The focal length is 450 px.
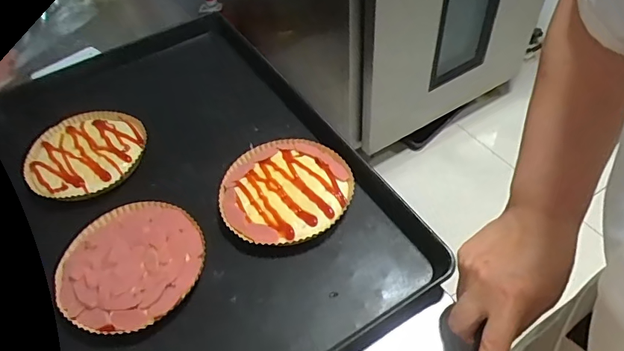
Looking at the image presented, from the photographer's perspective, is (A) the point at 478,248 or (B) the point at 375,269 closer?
(A) the point at 478,248

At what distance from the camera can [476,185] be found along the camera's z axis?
1.809 m

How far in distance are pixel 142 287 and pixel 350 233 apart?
218mm

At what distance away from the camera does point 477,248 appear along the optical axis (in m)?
0.371

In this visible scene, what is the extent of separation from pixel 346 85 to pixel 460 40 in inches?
15.55

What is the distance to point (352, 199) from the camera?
1.657ft

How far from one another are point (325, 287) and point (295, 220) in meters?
0.081

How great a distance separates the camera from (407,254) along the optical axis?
1.551 ft

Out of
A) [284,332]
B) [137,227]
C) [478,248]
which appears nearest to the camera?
[478,248]

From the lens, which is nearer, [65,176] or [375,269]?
[375,269]

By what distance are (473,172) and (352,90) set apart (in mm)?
714

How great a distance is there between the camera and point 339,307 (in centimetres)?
44.6

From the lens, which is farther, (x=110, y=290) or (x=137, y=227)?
(x=137, y=227)

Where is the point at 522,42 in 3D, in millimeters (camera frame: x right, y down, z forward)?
(773, -485, 1656)

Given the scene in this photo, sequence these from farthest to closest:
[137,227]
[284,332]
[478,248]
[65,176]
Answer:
[65,176] > [137,227] > [284,332] > [478,248]

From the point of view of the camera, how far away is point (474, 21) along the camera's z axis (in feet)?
4.431

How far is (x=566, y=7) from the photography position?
0.360m

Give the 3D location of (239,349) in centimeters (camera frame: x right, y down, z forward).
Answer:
(-6.7, 16.3, 42.2)

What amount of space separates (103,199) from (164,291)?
15.9 cm

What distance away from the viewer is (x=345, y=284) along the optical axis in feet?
1.497

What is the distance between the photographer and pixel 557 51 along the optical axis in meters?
0.370

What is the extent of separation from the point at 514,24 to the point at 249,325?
1.470m

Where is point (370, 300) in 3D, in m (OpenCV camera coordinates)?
(0.058, 0.123, 0.446)
